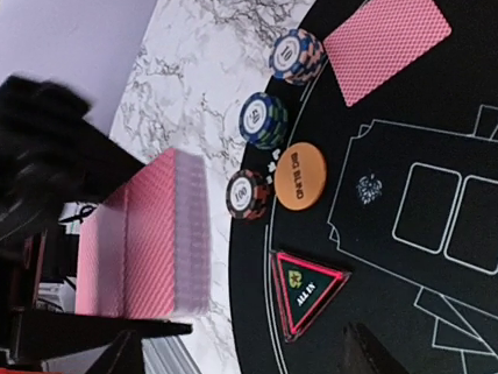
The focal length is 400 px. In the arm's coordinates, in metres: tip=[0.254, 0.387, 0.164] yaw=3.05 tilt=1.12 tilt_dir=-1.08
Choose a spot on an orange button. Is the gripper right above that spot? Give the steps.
Orange button: pixel (300, 176)
Where the gripper would land: (447, 309)
Gap right in the picture ≈ -0.095 m
Gap up in the picture ≈ 0.101 m
Picture right, in the arm's axes = (cos(yaw), sin(yaw)) = (cos(3.05), sin(3.05)) = (-0.996, 0.091)
Picture up, in the arm's axes = (-sin(yaw), cos(yaw)) = (-0.091, -0.996)
Move = gap right × picture right + gap up × picture up = -0.095 × (-0.996, 0.091) + 0.101 × (-0.091, -0.996) = (0.085, -0.109) m
Target = tip + move = (0.254, 0.387) + (0.085, -0.109) = (0.339, 0.278) m
Distance to move = √(0.085² + (-0.109)²) = 0.138 m
Lined up (within 0.02 m)? 0.138 ≥ 0.02, so no
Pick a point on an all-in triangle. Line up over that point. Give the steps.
All-in triangle: pixel (308, 284)
Where the gripper would land: (447, 309)
Gap right in the picture ≈ -0.095 m
Gap up in the picture ≈ 0.023 m
Picture right, in the arm's axes = (cos(yaw), sin(yaw)) = (cos(3.05), sin(3.05)) = (-0.996, 0.091)
Picture up, in the arm's axes = (-sin(yaw), cos(yaw)) = (-0.091, -0.996)
Move = gap right × picture right + gap up × picture up = -0.095 × (-0.996, 0.091) + 0.023 × (-0.091, -0.996) = (0.093, -0.032) m
Target = tip + move = (0.254, 0.387) + (0.093, -0.032) = (0.347, 0.355) m
Distance to move = √(0.093² + (-0.032)²) = 0.098 m
Lined up already (within 0.02 m)? 0.098 ≥ 0.02, so no
